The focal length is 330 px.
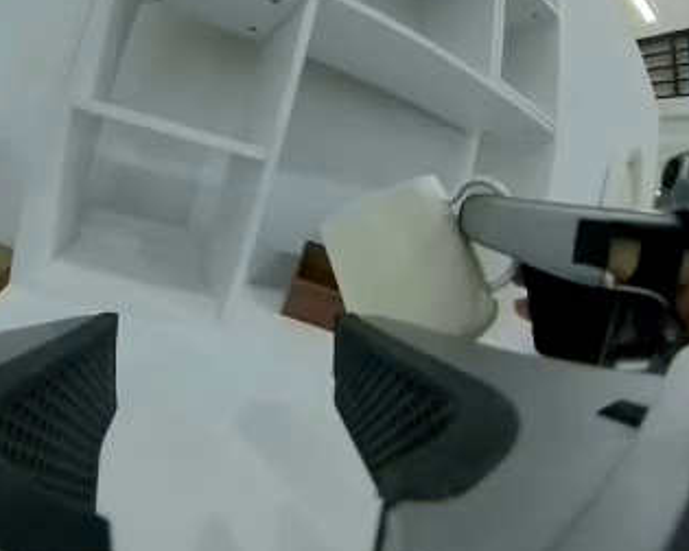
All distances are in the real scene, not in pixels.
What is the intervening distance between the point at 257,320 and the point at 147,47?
55.3cm

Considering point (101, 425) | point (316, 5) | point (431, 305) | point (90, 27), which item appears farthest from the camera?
point (316, 5)

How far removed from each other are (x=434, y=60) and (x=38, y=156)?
635 millimetres

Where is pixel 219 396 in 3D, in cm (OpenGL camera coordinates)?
(-11.4, -12.6, -32.3)

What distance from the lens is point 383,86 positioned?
70.0 centimetres

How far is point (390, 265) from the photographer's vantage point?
19.1cm

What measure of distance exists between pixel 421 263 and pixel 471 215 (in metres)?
0.04

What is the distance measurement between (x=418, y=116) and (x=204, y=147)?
557mm

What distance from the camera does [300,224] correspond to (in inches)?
29.27

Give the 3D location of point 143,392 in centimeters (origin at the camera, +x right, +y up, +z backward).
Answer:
(-17.0, -11.8, -27.2)

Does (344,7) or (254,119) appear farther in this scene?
(254,119)

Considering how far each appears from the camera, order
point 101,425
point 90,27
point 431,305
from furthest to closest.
point 90,27
point 431,305
point 101,425

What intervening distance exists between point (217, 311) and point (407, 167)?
2.015 feet

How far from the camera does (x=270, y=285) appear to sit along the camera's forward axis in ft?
2.27

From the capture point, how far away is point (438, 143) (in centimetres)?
88.0

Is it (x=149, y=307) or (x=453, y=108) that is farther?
(x=453, y=108)

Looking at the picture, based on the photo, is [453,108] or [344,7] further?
[453,108]

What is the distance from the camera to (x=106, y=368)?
81 mm

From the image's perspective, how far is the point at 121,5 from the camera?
0.881ft

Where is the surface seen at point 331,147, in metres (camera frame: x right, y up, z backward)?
(-0.019, 0.283, -0.719)

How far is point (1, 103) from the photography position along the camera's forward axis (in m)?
0.36

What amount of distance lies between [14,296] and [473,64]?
862 millimetres

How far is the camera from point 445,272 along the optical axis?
0.19 metres
